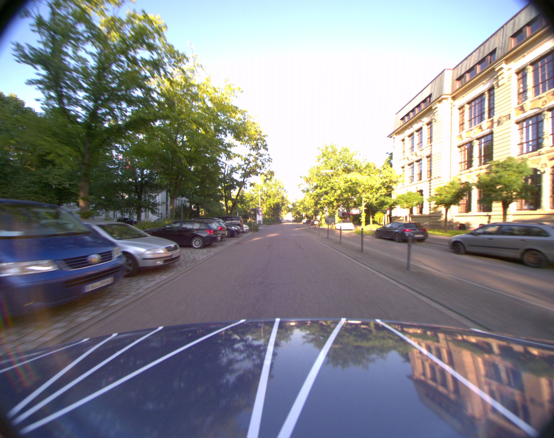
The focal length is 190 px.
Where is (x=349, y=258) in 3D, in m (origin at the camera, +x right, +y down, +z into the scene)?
(2.77, 1.43, 7.50)

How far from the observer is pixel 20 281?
2.70 meters

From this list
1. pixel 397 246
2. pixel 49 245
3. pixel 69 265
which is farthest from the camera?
pixel 397 246

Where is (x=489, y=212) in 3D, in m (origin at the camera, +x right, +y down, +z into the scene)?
(21.52, -0.93, 19.84)

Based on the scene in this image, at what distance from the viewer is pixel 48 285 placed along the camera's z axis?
110 inches

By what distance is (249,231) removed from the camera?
21.4m

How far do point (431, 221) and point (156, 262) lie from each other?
31214 millimetres

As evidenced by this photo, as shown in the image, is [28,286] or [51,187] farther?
[51,187]

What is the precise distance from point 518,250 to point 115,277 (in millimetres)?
11923

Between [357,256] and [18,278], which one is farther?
[357,256]

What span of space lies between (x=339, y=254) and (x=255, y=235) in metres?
12.1

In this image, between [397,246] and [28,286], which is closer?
[28,286]

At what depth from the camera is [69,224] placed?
13.8ft

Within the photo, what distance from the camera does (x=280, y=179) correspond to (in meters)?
58.1

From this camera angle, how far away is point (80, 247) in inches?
142

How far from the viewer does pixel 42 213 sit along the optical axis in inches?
151

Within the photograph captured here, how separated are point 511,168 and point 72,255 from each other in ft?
70.4

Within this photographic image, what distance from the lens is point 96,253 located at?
3.68m

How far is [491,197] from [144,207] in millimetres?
32892

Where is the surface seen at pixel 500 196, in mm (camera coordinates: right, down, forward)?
(14915, -1667, 13069)

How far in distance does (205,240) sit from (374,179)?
62.1ft

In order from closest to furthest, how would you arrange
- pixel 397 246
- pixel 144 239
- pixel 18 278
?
pixel 18 278
pixel 144 239
pixel 397 246

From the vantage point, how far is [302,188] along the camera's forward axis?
103 ft
